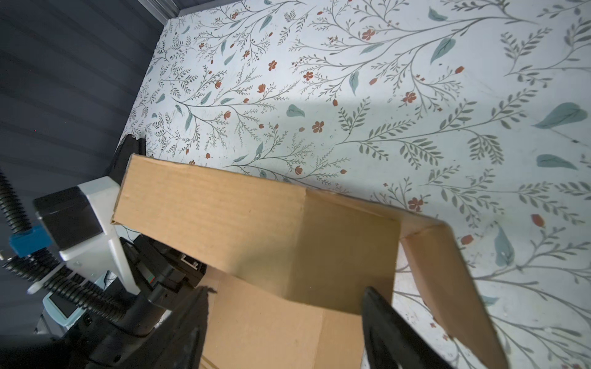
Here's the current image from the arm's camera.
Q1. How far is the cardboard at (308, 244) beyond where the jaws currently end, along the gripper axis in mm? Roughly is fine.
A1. About 10 mm.

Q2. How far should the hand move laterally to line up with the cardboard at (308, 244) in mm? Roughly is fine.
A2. 12 mm right.

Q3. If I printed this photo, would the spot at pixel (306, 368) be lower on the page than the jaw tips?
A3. Yes.

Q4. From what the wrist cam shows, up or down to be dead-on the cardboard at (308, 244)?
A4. Up.

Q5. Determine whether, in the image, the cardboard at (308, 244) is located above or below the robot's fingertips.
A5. Above.

